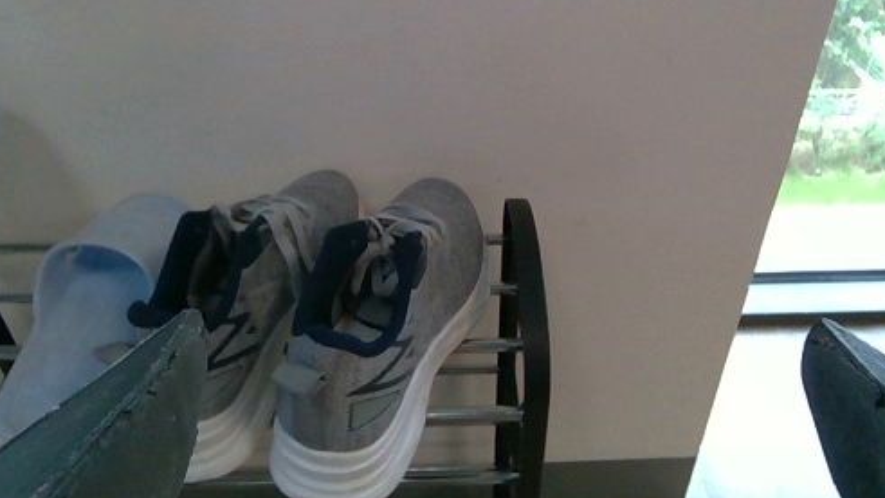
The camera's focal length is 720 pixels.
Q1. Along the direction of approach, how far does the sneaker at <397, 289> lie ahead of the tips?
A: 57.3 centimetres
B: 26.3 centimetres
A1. B

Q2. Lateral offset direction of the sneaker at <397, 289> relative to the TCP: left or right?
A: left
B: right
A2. A

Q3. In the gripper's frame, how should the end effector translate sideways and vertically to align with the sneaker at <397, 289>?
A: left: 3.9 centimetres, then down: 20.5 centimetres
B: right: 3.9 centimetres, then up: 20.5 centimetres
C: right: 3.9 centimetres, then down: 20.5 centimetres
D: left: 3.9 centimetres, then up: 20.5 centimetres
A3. A

